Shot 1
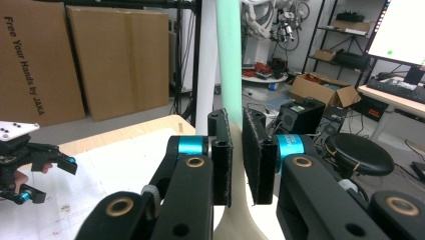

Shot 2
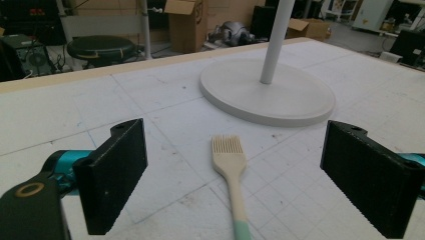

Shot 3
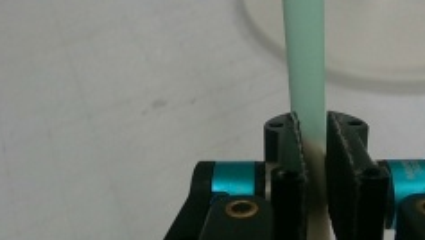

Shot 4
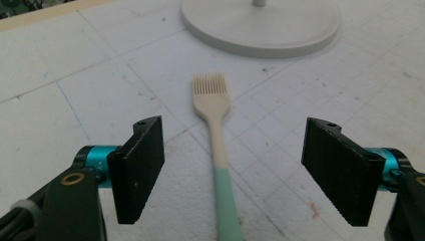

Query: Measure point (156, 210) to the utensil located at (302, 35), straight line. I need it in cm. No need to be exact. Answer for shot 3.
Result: 13 cm
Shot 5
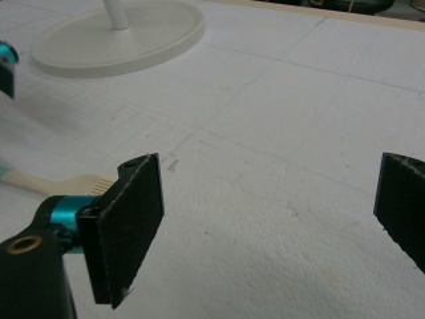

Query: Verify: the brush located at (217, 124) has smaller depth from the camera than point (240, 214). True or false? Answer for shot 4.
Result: False
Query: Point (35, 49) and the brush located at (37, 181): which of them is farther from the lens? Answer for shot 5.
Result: Point (35, 49)
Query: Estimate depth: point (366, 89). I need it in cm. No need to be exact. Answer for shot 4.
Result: 21 cm
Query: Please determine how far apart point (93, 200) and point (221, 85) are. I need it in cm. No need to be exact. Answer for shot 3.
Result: 10 cm
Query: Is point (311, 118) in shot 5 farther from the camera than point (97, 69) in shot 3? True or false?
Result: False
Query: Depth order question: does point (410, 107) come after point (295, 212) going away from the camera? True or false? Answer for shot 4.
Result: True
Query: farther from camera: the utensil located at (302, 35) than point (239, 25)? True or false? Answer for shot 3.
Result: False
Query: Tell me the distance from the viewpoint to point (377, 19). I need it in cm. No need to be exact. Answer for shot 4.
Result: 30 cm
